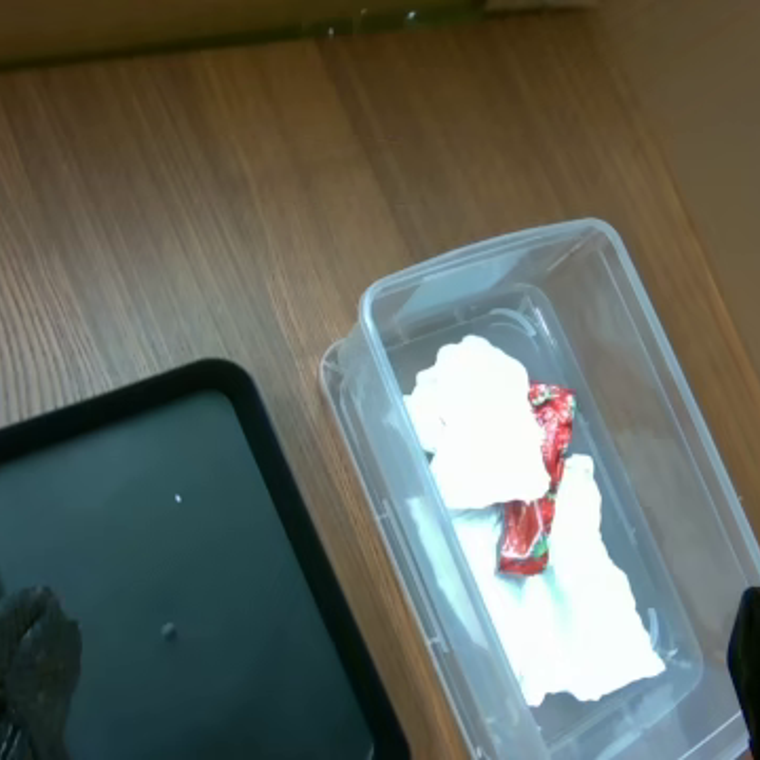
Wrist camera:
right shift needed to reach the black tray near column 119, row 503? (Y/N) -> N
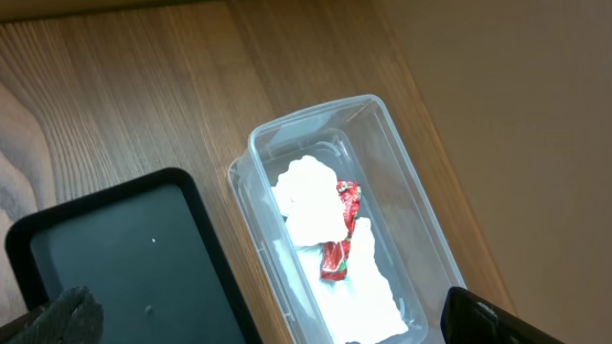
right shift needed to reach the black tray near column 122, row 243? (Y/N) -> N
